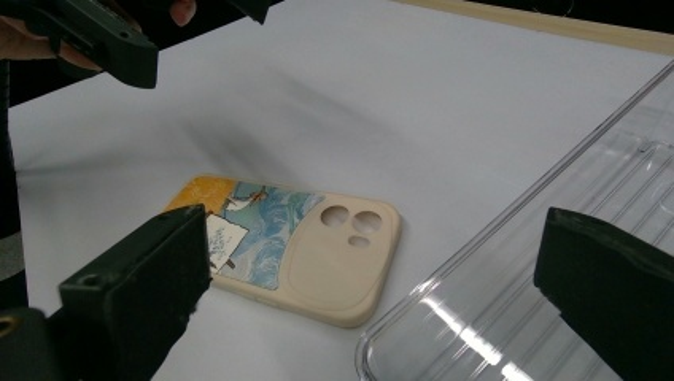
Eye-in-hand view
Does the camera see point (612, 269) at a greater distance than the case at (307, 245)?
=> No
What margin of depth does point (210, 40) have over point (162, 138)?
=> 17.7 centimeters
How far is point (88, 340) from where the picture was taken?
=> 5.5 centimeters
I'd like the distance from the camera to point (595, 178).
=> 21.9 centimeters
need distance the case at (307, 245) to point (162, 138)
=> 22.5 centimeters
How far back from the lens is point (228, 42)?
=> 50.3 centimeters
